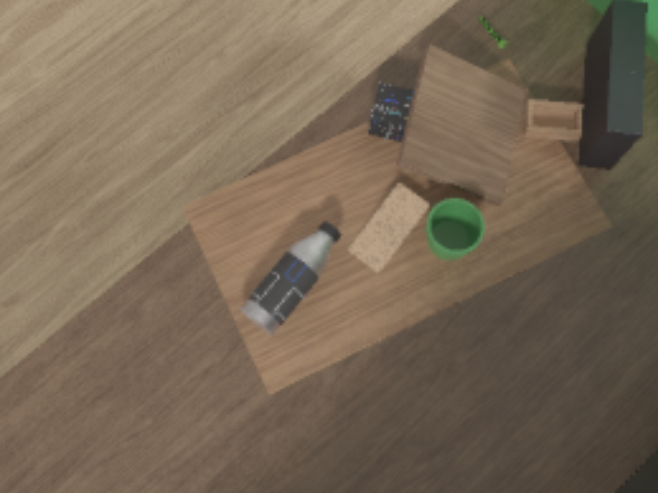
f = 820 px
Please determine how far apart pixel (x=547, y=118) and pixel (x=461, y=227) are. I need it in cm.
20.1

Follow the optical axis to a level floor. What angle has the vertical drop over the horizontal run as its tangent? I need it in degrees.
74

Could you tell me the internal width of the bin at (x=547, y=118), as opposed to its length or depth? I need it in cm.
3.3

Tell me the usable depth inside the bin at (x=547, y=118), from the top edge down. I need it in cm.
1.8

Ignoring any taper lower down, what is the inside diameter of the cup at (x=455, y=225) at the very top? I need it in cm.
6.4

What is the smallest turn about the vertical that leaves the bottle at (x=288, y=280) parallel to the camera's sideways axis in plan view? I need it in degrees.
52

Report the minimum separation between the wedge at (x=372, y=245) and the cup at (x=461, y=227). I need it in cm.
1.5

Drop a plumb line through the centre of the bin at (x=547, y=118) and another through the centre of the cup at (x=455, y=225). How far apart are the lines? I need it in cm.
22.2

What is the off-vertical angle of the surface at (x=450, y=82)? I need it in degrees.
67

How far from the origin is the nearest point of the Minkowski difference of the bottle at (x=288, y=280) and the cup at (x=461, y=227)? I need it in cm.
10.8

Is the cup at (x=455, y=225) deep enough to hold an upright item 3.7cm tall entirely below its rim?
yes

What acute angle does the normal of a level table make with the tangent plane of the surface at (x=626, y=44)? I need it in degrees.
89

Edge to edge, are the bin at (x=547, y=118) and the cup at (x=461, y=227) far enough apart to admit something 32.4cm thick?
no

